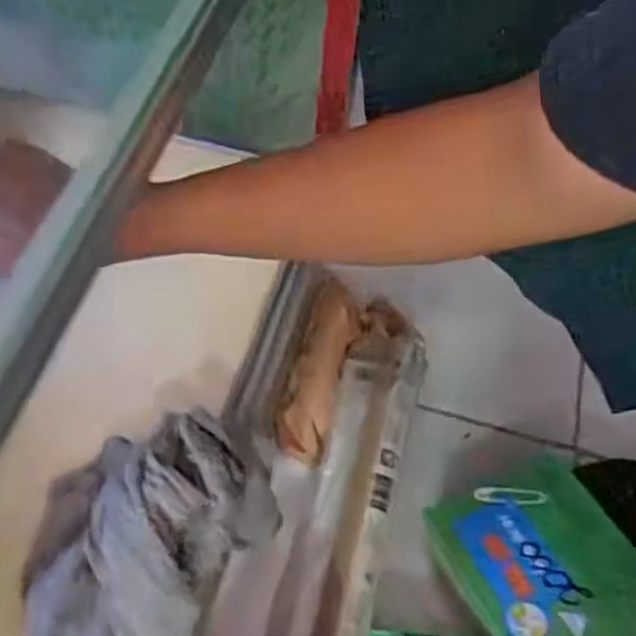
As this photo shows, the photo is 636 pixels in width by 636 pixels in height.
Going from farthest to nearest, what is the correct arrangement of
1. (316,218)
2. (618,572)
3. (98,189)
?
1. (618,572)
2. (316,218)
3. (98,189)

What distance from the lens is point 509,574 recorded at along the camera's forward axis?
0.471m

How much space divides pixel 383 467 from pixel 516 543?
9.9 cm

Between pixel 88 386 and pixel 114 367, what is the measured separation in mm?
21

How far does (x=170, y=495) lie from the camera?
1.313 ft

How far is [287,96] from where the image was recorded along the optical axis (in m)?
0.681

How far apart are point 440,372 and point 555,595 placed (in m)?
0.214

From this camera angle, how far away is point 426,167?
34.6cm

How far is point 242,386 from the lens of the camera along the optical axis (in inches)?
19.10

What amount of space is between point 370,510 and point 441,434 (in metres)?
0.133

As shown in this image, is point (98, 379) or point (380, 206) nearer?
point (380, 206)

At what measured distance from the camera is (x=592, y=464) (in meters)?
0.601

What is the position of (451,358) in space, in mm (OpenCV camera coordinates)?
(114, 34, 634)

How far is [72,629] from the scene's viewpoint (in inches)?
15.29

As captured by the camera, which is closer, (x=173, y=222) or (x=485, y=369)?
(x=173, y=222)

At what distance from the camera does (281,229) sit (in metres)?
0.377

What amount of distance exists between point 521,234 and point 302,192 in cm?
10.9

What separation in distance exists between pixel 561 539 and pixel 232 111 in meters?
0.456

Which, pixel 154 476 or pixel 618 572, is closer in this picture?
pixel 154 476

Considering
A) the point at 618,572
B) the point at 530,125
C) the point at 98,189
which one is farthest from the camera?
the point at 618,572

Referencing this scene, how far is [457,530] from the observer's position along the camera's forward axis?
49.6 cm

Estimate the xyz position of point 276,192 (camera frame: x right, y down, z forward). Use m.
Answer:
(-0.021, -0.065, 0.373)

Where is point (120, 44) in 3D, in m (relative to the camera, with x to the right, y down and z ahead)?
(-0.168, -0.233, 0.606)
